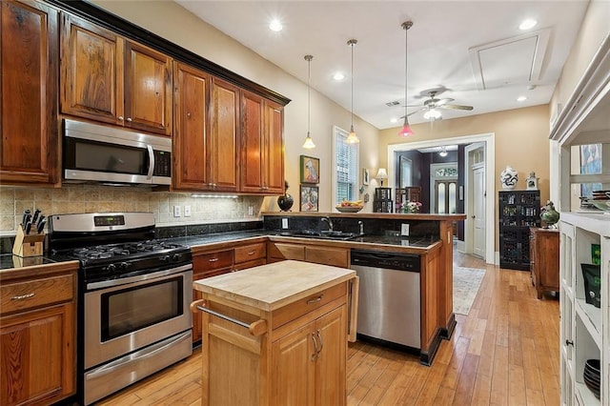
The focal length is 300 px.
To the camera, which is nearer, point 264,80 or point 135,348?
point 135,348

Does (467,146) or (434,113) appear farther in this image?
(467,146)

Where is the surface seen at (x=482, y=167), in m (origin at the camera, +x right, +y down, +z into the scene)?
(3.98, -0.80, 6.78)

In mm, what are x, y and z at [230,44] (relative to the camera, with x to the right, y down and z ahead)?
(-911, -1932, 3688)

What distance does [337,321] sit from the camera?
1.60m

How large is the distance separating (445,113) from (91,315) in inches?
270

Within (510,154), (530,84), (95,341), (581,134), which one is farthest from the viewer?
(510,154)

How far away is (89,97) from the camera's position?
2182 mm

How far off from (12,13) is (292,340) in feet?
8.25

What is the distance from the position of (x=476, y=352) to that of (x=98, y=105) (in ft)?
11.9

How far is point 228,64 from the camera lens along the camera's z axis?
3.66 m

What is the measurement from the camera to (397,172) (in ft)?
26.0

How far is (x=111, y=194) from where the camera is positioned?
8.54 feet

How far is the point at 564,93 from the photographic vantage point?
14.0ft

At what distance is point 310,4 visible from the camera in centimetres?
307

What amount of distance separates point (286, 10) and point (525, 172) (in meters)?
5.54

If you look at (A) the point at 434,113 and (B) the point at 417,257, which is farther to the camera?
(A) the point at 434,113

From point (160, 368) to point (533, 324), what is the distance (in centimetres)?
358

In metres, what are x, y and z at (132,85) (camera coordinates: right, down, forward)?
(-1.39, -0.95, 2.44)

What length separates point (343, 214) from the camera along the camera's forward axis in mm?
3322

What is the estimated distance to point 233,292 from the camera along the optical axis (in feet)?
4.22

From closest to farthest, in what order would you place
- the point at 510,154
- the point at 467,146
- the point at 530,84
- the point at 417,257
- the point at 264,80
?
the point at 417,257, the point at 264,80, the point at 530,84, the point at 510,154, the point at 467,146

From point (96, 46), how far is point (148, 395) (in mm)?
2496
